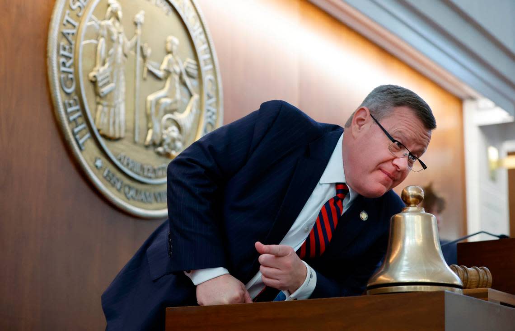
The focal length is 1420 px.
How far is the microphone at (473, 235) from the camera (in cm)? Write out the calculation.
Edge pixels: (440, 244), (509, 235)
Actual span parallel to the image plane ≈ 17.7 cm
Span in the image = sqrt((509 - 440)^2 + (244 - 235)^2) = 70 px
Depth = focal length * actual span / span in the image = 1420 * 17.7 / 70 = 359.1 cm
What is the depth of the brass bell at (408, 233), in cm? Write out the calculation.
Edge pixels: (414, 186), (414, 291)
Actual span parallel to the image plane ≈ 20.5 cm
Span in the image = 291 - 186 = 105 px
Depth = focal length * actual span / span in the image = 1420 * 20.5 / 105 = 277.2 cm
